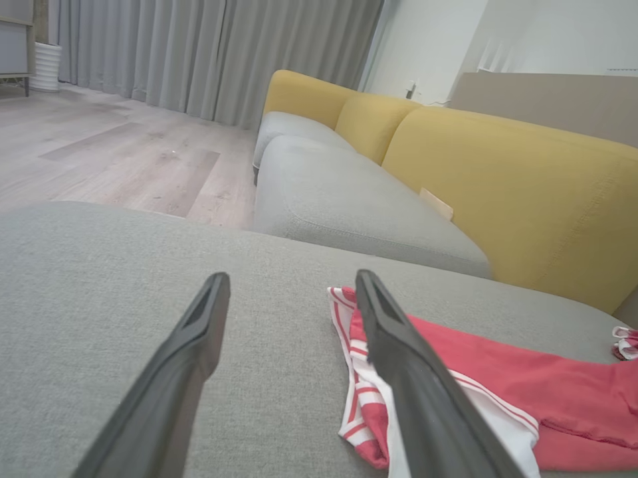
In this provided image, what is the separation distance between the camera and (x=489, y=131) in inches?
42.51

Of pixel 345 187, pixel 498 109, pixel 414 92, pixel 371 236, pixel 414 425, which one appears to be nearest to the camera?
pixel 414 425

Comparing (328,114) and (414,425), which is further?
(328,114)

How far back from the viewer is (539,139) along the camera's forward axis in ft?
2.969

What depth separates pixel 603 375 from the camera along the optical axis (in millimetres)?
365

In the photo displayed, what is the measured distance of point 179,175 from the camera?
169.0 centimetres

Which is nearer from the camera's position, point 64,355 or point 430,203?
point 64,355

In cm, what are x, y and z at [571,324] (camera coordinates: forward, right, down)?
(51.3, 38.5, 13.2)

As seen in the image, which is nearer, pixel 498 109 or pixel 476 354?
pixel 476 354

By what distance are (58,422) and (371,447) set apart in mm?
192

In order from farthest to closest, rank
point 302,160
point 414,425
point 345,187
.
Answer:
point 302,160 → point 345,187 → point 414,425

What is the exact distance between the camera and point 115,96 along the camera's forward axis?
321.8cm

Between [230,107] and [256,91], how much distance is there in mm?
341

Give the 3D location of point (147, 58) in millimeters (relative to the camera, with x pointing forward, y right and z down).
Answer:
(3201, -1751, -1858)

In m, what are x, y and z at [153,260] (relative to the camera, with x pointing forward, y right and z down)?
(0.330, -0.176, 0.023)

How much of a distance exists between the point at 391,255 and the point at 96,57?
3.871 m

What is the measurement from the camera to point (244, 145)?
2804 mm

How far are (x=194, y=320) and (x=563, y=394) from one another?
14.83 inches

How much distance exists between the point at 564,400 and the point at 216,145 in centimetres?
263.4

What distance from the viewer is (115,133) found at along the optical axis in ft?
6.627

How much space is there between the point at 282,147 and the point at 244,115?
2570 millimetres

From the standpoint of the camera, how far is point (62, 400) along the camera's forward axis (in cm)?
17.8

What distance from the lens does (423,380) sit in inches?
2.70
